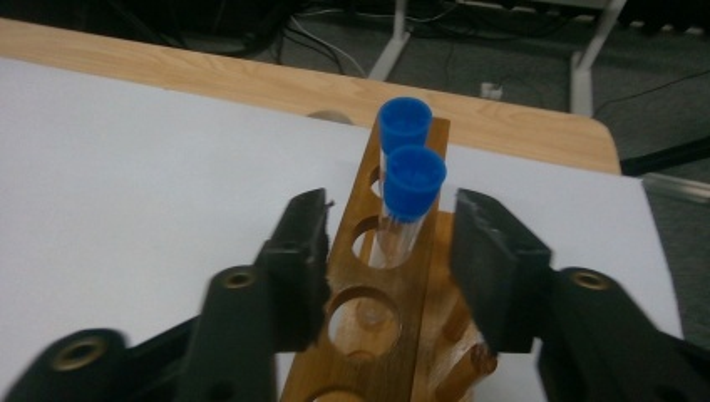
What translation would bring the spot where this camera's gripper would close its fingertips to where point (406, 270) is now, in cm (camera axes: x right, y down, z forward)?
(0.9, 1.7, 1.1)

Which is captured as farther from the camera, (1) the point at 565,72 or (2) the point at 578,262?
(1) the point at 565,72

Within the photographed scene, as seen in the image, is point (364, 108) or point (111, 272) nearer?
point (111, 272)

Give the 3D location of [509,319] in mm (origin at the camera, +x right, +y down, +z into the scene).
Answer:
(31, 24, 73)

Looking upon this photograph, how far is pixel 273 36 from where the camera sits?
5.373ft

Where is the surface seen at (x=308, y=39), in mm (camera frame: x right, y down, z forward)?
(-208, -740, 1668)

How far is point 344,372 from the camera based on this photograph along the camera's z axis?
10.3 centimetres

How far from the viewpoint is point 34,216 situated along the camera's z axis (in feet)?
0.808

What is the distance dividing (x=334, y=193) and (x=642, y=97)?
1.621 m

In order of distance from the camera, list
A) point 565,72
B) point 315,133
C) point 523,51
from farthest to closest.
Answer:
point 523,51
point 565,72
point 315,133

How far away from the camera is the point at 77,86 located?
0.343 m

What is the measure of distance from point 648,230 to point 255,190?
0.264 metres

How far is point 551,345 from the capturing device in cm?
6.6

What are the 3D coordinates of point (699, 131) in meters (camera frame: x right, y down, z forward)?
(1.195, -0.239, 1.255)

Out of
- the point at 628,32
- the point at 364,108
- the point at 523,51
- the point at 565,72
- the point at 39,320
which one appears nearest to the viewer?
the point at 39,320

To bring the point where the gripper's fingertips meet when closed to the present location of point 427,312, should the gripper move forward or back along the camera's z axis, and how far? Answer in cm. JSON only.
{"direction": "forward", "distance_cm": 7.5}

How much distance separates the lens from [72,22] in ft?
4.115

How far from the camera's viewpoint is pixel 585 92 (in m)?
1.327

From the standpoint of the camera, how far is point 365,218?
13.7cm

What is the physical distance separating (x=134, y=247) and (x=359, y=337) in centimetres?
15.6

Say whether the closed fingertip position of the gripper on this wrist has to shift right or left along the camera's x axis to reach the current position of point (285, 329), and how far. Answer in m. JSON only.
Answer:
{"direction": "left", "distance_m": 0.023}

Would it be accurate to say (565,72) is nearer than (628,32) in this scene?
Yes

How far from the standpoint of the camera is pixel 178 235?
0.236 m

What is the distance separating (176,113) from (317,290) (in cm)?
29.3

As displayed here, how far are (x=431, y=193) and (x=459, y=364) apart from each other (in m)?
0.069

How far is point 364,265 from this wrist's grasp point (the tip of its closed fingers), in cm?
2.0

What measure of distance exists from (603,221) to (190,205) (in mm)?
279
